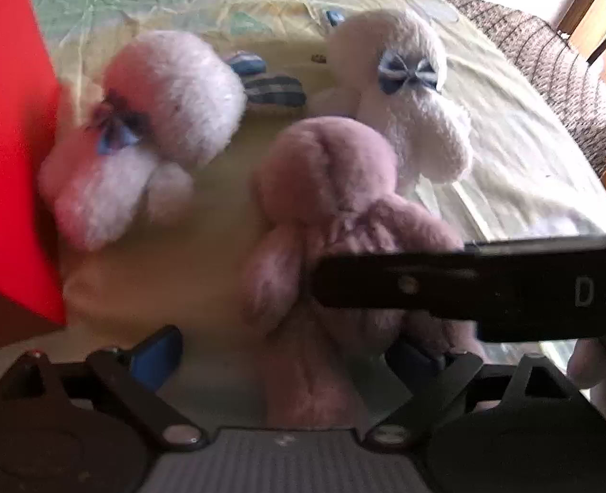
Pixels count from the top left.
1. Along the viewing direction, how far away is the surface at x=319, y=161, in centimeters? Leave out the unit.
13.8
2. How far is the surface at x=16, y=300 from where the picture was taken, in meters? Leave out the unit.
0.099
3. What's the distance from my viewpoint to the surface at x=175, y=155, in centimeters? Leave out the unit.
14.9
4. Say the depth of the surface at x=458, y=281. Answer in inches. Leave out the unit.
3.6
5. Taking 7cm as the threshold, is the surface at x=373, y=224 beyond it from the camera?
yes
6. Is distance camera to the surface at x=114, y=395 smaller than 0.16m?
yes
